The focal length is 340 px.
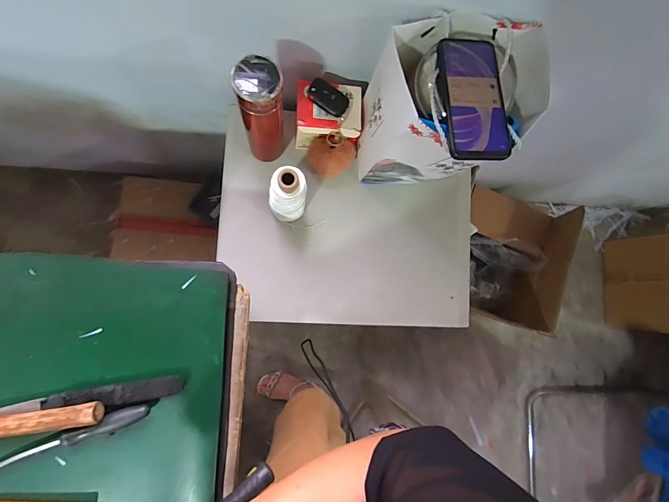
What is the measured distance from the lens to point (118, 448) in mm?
448

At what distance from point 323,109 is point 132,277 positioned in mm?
386

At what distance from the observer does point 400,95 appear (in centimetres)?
43.6

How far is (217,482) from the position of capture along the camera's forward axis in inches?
17.95

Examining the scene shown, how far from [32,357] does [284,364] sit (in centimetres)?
85.7

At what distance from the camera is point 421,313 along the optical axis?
2.253ft

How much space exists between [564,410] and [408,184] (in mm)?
1485

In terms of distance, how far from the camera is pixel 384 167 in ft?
2.000

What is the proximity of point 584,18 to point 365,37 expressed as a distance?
1.083 metres

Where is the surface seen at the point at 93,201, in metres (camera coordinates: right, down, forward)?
(-0.859, -0.178, 1.220)

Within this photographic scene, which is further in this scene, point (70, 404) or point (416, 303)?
point (416, 303)

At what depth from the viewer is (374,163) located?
0.586 meters

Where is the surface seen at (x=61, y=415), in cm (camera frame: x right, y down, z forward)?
(-32.8, 19.8, 41.0)

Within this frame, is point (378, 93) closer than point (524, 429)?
Yes

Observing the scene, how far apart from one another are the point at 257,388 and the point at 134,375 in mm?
786

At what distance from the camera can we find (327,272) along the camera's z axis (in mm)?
661

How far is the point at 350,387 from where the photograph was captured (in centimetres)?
129.5

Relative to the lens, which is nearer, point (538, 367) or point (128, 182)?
point (128, 182)

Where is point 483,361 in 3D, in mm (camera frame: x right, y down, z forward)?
(623, 461, 1430)

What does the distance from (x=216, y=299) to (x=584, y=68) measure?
1619 millimetres

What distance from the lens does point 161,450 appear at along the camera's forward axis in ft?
1.475

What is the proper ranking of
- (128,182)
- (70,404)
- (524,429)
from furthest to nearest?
(524,429), (128,182), (70,404)

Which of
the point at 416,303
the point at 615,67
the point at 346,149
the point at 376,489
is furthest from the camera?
the point at 615,67
